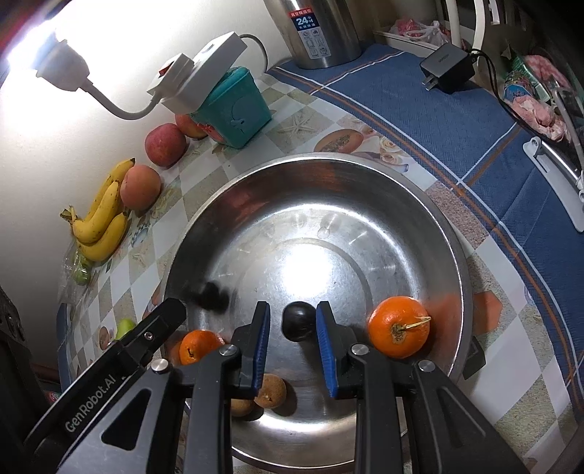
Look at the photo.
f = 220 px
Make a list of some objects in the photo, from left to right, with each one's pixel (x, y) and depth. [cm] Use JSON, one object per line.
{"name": "yellow banana", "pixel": [100, 251], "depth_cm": 29.6}
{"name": "yellow banana", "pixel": [118, 173], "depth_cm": 28.2}
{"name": "brown round fruit", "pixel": [141, 186], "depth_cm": 26.2}
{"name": "brown round fruit", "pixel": [165, 145], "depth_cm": 28.1}
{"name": "brown round fruit", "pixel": [186, 125], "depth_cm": 27.6}
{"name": "teal plastic container", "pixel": [235, 109], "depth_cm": 21.1}
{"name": "brown round fruit", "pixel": [239, 407], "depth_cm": 12.7}
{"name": "brown round fruit", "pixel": [272, 393], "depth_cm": 12.3}
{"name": "large metal bowl", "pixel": [352, 233], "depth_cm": 16.1}

